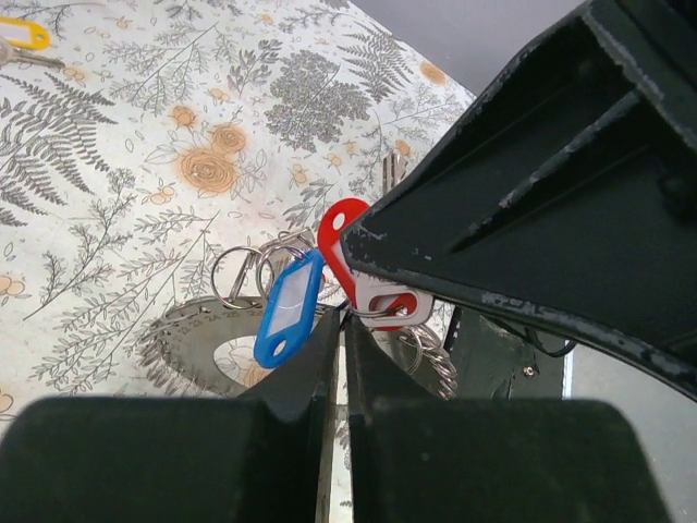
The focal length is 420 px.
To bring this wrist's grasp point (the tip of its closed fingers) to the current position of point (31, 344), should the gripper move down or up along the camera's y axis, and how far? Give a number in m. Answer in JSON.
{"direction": "down", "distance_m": 0.023}

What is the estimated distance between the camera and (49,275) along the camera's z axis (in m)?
0.24

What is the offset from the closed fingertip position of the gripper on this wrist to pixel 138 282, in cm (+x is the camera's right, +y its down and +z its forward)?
(-13.0, -0.9, 11.7)

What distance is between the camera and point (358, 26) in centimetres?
53.6

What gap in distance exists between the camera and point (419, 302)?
11.5cm

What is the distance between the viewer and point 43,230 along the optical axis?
10.07 inches

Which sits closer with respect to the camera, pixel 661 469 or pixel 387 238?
pixel 387 238

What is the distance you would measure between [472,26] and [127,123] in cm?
48.5

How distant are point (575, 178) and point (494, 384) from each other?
0.983 ft

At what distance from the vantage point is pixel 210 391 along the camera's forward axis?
255mm

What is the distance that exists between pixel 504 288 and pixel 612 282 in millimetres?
20

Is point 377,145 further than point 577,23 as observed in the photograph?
Yes

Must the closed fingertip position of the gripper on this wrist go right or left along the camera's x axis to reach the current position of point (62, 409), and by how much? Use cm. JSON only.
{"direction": "left", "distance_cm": 2.0}

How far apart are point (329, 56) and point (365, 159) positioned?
0.15m

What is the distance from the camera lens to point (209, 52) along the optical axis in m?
0.39

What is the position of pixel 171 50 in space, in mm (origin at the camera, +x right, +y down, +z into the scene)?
(-160, -193, 373)

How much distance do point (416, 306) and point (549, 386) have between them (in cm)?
31.6

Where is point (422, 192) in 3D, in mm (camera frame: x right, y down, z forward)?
(18, -19, 109)

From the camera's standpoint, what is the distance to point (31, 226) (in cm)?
25.4

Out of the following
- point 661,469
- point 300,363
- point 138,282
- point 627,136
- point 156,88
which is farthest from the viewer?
point 661,469

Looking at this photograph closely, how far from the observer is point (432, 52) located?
2.034ft

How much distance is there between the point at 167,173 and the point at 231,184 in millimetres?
47

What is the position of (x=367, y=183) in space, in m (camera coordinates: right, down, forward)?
(0.016, -0.079, 0.402)

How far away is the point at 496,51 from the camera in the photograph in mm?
597

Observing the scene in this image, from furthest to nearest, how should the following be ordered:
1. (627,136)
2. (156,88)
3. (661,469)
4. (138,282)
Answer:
1. (661,469)
2. (156,88)
3. (138,282)
4. (627,136)

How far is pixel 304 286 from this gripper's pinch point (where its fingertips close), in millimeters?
24

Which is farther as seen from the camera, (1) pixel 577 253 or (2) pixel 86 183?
(2) pixel 86 183
